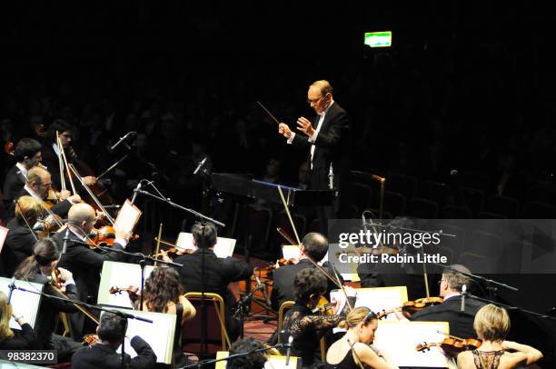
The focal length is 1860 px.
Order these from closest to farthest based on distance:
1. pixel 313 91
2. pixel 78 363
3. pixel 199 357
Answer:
pixel 78 363 < pixel 199 357 < pixel 313 91

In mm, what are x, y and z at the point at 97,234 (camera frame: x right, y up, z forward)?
(-1544, -432, 15937)

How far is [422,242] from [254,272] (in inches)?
59.3

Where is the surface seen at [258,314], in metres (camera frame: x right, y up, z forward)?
(-0.18, -1.19, 17.17)

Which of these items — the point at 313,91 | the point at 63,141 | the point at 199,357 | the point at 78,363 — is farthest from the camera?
the point at 63,141

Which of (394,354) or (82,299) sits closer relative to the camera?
(394,354)

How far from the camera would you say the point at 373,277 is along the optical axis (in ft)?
47.4

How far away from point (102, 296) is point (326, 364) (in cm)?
226

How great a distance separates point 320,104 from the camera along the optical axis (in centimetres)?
1605

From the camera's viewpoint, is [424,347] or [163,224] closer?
[424,347]

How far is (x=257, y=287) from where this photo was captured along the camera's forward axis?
1379 cm

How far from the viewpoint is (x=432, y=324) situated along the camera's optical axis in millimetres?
11742

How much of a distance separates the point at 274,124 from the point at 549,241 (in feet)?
28.6

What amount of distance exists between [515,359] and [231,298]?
3977 mm

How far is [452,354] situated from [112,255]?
358 centimetres

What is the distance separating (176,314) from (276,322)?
14.6ft

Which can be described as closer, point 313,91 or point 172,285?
point 172,285

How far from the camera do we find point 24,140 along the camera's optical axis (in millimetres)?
17437

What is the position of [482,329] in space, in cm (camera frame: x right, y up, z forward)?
(121, -86, 1101)

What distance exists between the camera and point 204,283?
1386 cm

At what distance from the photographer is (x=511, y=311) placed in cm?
1470

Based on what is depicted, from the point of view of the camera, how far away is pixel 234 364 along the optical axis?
9.97 m

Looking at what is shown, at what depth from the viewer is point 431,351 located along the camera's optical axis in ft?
38.5
